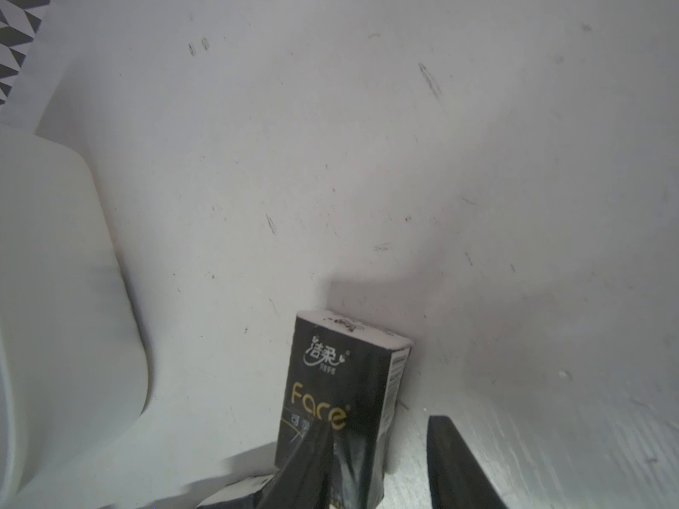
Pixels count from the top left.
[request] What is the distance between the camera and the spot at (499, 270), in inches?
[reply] 3.9 in
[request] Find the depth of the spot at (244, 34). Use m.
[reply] 0.159 m
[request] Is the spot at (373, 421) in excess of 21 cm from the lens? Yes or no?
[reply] no
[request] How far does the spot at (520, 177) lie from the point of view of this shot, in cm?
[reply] 9.6 cm
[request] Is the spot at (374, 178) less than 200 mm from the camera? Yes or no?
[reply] yes
